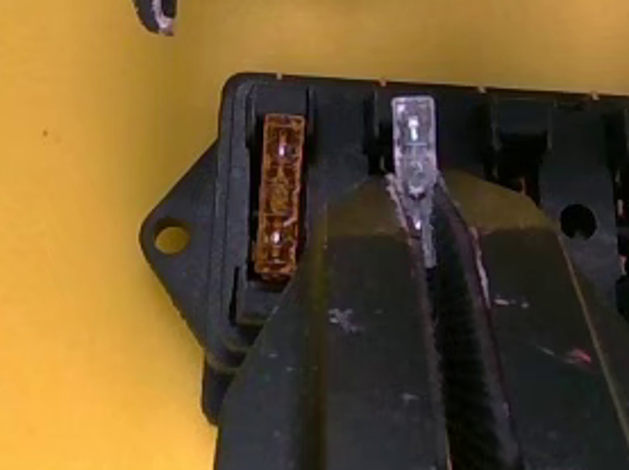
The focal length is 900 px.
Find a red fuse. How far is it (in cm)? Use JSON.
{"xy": [282, 137], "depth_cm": 11.5}
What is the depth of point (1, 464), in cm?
12.1
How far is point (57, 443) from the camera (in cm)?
12.3
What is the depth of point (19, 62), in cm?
14.0
